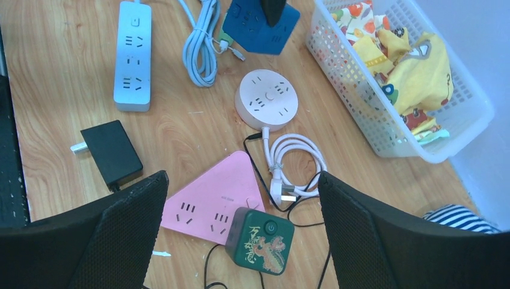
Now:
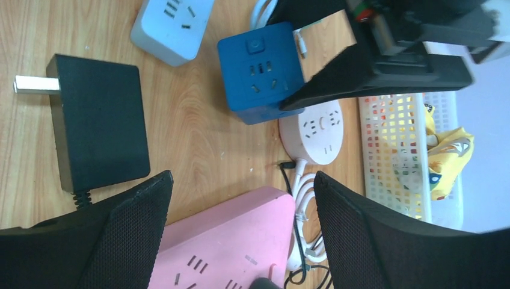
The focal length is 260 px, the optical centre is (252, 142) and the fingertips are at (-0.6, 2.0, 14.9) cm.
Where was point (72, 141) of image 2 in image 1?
[98, 163]
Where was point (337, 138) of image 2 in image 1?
[290, 100]
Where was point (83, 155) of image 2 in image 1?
[105, 168]
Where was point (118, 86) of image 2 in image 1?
[112, 132]
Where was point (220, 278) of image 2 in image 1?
[208, 213]
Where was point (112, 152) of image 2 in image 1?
[118, 162]
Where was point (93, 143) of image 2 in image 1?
[108, 161]
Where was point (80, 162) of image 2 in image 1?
[104, 171]
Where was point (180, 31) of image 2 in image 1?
[135, 92]
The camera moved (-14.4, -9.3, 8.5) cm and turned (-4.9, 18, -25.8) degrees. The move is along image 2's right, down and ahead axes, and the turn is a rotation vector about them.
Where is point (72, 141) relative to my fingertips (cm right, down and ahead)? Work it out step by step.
Same point in image 1: (98, 163)
Lens distortion: small
Corrected for the turn = (98, 163) rotated by (4.9, -18, 25.8) degrees = (-28, 32)
Shift in y = 32 - 141 = -109 px
Pixels from centre = 32 - 142 = -110 px
Depth = (focal length * move down - pixels from centre * move ahead) / shift = (260 * (-9.3) - (-110) * 8.5) / (-109) = (-2418 - (-935)) / (-109) = -1483 / (-109) = 13.6 cm
Right of the camera = (x - centre x) * depth / focal length = (72 - 252) * 13.6 / 260 = -9.4 cm
Down from the camera = (y - centre y) * depth / focal length = (141 - 142) * 13.6 / 260 = -0.1 cm
Offset = (right, down, depth) - fingertips = (-9.4, -0.1, 13.6) - (-0.6, 2.0, 14.9) = (-8.8, -2.1, -1.3) cm
Between the fingers? no
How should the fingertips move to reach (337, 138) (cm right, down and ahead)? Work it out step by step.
Same point in image 1: (290, 100)
Lens distortion: small
Corrected for the turn = (290, 100) rotated by (4.9, -18, 25.8) degrees = (230, 81)
Shift in x = 230 - 337 = -107 px
Pixels from centre = 230 - 252 = -22 px
Depth = (focal length * move right - pixels from centre * move ahead) / shift = (260 * (-14.4) - (-22) * 8.5) / (-107) = (-3744 - (-187)) / (-107) = -3557 / (-107) = 33.2 cm
Right of the camera = (x - centre x) * depth / focal length = (337 - 252) * 33.2 / 260 = 10.9 cm
Down from the camera = (y - centre y) * depth / focal length = (138 - 142) * 33.2 / 260 = -0.5 cm
Offset = (right, down, depth) - fingertips = (10.9, -0.5, 33.2) - (-0.6, 2.0, 14.9) = (11.5, -2.5, 18.3) cm
Between the fingers? no
